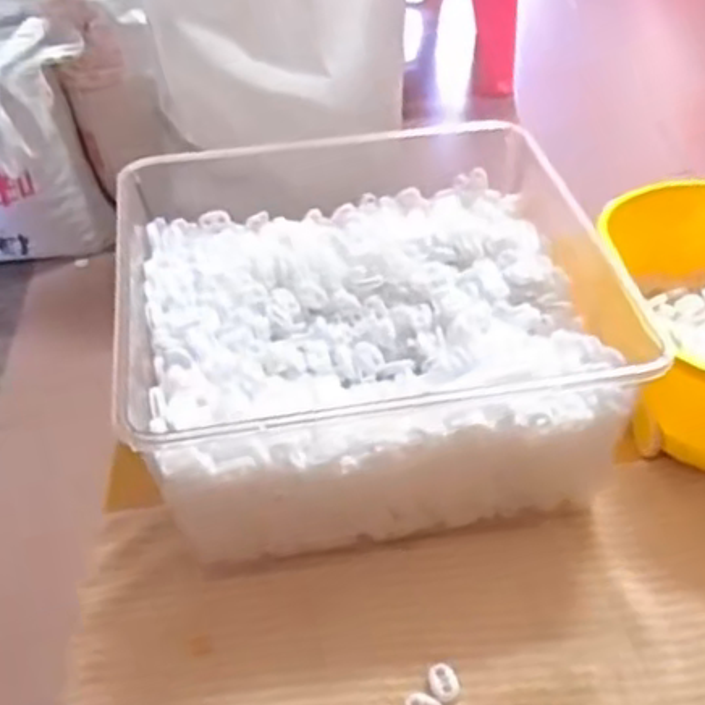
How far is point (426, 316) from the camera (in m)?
0.575
